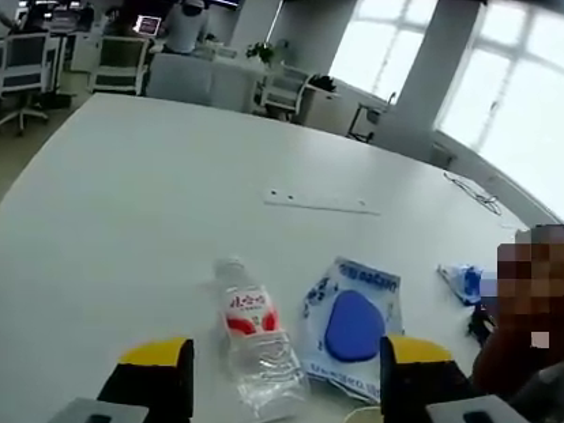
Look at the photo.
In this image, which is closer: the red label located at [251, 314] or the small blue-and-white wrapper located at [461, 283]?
the red label

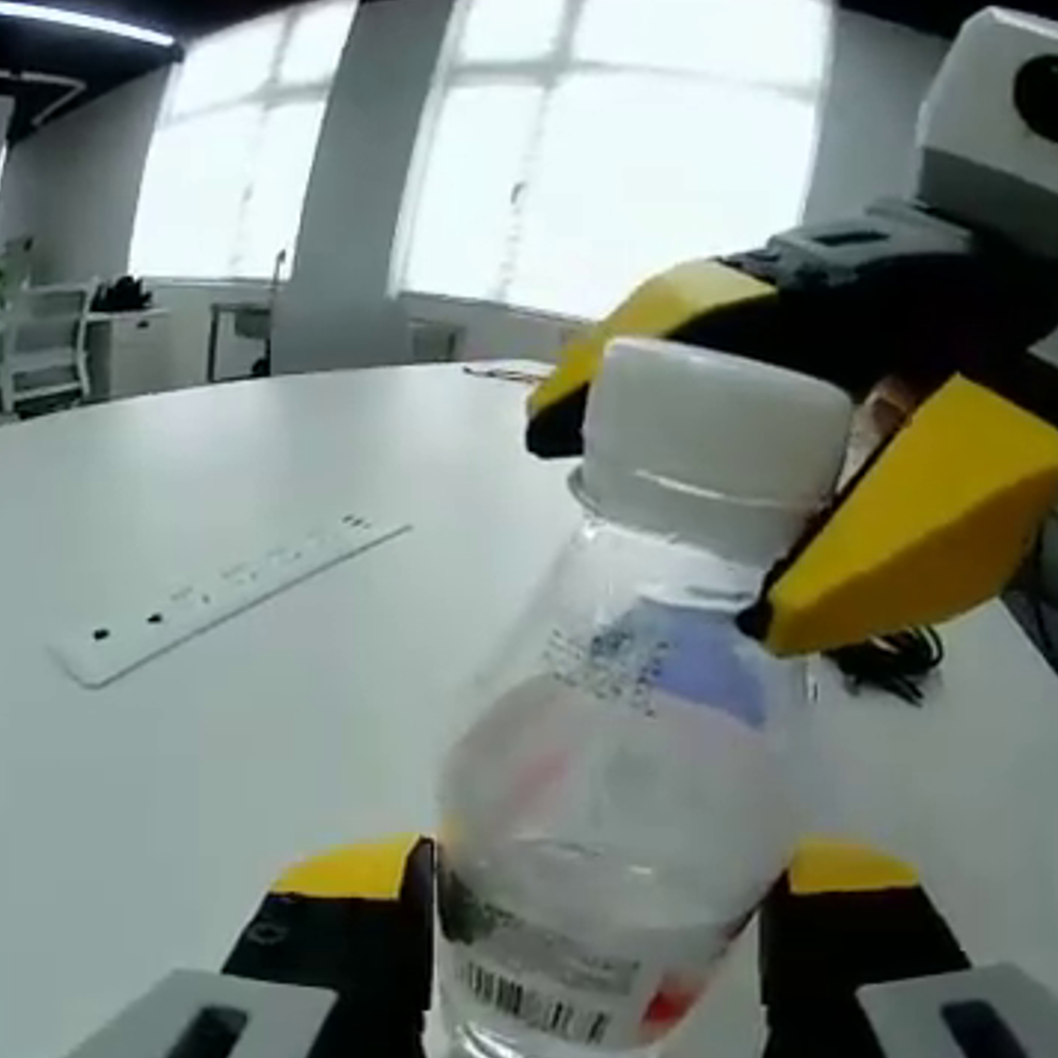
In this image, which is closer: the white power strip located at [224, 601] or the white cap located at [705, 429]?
the white cap

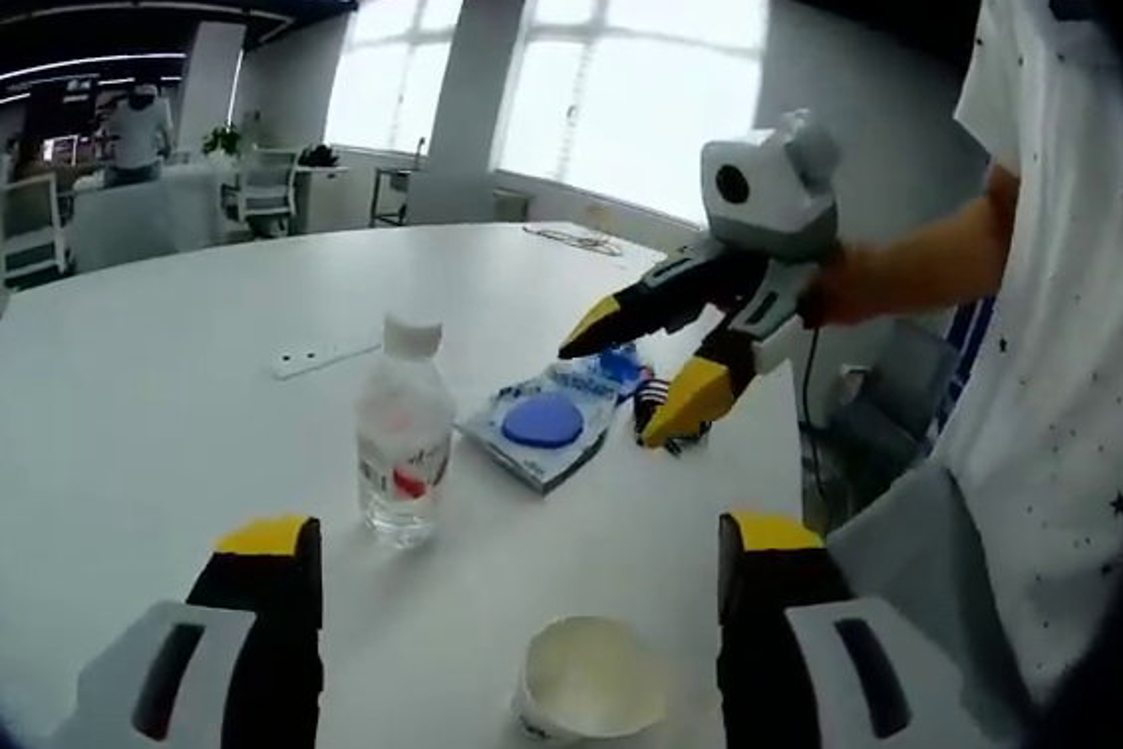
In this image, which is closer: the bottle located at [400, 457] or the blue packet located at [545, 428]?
the bottle

